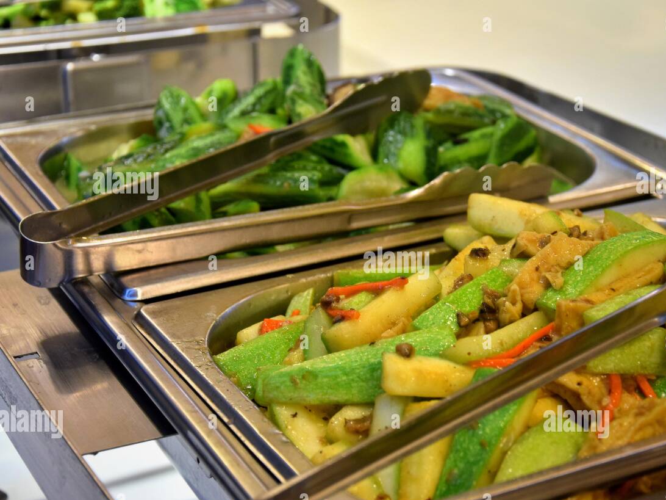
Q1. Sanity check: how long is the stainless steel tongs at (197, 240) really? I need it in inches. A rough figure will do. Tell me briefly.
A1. Roughly 10in at its longest.

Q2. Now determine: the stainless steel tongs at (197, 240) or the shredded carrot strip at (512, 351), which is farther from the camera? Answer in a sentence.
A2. The stainless steel tongs lie farther out.

